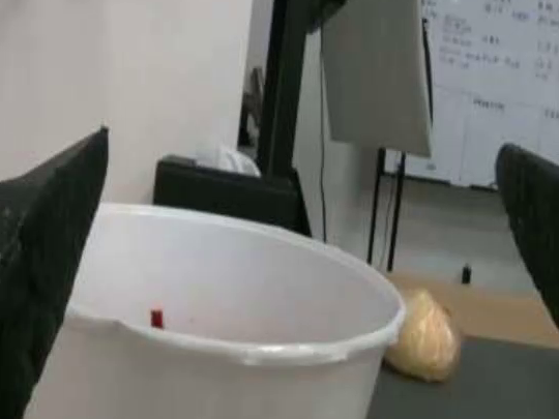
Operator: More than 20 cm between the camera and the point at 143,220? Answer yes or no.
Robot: yes
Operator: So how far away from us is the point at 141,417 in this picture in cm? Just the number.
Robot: 20.4
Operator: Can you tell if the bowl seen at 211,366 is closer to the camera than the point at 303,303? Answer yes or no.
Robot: yes
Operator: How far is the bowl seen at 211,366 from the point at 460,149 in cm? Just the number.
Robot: 294.3
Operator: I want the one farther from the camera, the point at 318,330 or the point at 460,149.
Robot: point at 460,149
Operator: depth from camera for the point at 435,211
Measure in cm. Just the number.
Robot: 316.0
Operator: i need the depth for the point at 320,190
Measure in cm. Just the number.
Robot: 290.5
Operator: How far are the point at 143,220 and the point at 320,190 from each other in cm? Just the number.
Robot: 253.9
